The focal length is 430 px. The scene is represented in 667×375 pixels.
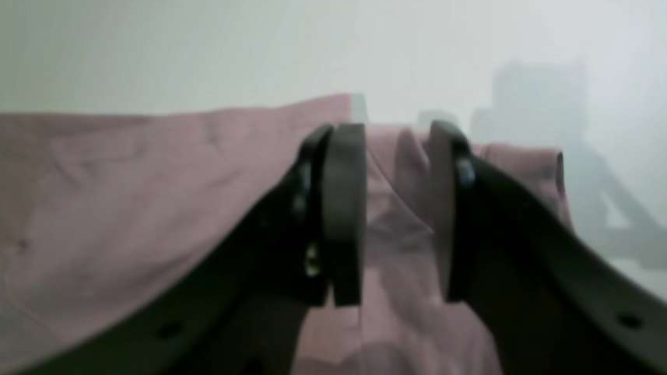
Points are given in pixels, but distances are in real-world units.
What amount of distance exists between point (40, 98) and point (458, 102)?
21.4 centimetres

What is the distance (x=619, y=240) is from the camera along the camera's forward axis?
0.596ft

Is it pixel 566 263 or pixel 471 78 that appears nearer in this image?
pixel 566 263

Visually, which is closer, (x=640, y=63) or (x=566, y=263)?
(x=566, y=263)

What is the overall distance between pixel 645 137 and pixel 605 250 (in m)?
0.06

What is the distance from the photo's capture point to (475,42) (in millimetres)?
202

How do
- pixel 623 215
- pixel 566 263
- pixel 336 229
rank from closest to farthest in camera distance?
pixel 566 263
pixel 336 229
pixel 623 215

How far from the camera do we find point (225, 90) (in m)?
0.22

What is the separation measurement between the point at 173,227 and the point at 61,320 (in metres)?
0.07

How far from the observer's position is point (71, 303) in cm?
22.5

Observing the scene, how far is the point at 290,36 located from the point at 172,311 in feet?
0.59

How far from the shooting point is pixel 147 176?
0.22m

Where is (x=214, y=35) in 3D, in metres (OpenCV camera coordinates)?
(-0.060, -0.078, 0.226)

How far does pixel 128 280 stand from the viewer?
0.22m

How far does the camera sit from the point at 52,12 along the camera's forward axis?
244mm

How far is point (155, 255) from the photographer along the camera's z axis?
217mm

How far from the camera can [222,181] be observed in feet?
0.70

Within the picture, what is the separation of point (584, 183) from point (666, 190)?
38 mm

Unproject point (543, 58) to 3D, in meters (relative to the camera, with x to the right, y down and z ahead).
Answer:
(0.103, -0.063, 0.194)

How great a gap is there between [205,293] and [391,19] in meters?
0.18

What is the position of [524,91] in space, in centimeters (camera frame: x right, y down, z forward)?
(9.3, -4.7, 19.5)

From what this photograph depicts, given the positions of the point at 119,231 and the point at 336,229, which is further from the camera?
the point at 119,231

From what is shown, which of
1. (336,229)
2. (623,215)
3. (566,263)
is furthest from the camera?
(623,215)
